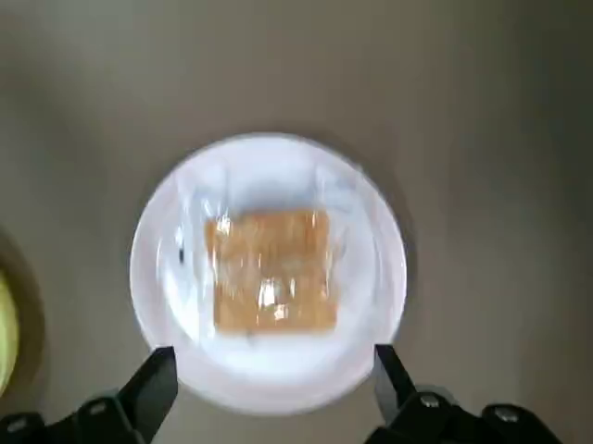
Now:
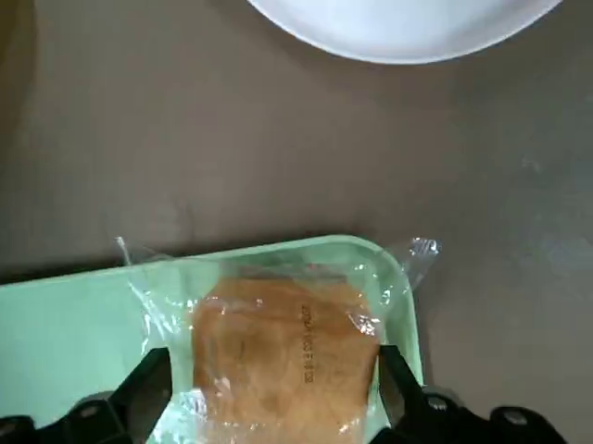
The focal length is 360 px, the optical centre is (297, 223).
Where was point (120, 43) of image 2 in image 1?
[100, 366]
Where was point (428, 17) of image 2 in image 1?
[289, 364]
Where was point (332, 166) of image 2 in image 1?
out of view
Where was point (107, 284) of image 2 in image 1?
out of view
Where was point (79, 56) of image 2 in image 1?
[75, 372]
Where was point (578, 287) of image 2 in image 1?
out of view
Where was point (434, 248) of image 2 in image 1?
out of view
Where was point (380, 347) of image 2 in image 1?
on the gripper
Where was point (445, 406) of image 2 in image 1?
on the gripper
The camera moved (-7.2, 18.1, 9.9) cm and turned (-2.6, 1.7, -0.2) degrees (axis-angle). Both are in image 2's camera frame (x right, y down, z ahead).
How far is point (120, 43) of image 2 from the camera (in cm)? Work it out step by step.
Same point in image 1: (100, 366)
Lens distortion: small
Corrected for the turn = (100, 366) rotated by (2.6, -1.7, 0.2) degrees = (89, 349)
Shift in y = 349 - 43 = 306 px
Pixels from centre = 349 - 223 = 126 px
Depth = (focal length × move down - pixels from centre × move ahead) / shift = (360 × 18.1 - 126 × 9.9) / 306 = (6516 - 1247.4) / 306 = 5268.6 / 306 = 17.2 cm
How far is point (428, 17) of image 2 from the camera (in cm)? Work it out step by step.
Same point in image 1: (289, 364)
Lens distortion: small
Corrected for the turn = (289, 364) rotated by (2.6, -1.7, 0.2) degrees = (278, 346)
Shift in y = 346 - 17 = 329 px
Pixels from centre = 346 - 223 = 123 px
Depth = (focal length × move down - pixels from centre × move ahead) / shift = (360 × 18.1 - 123 × 9.9) / 329 = (6516 - 1217.7) / 329 = 5298.3 / 329 = 16.1 cm
